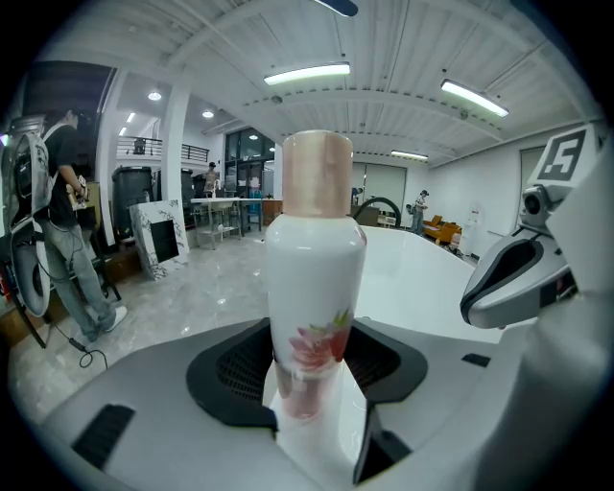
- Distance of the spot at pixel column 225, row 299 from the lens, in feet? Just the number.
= 3.5
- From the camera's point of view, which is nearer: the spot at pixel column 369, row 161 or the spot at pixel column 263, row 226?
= spot at pixel column 263, row 226
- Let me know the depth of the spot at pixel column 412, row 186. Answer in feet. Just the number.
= 14.2
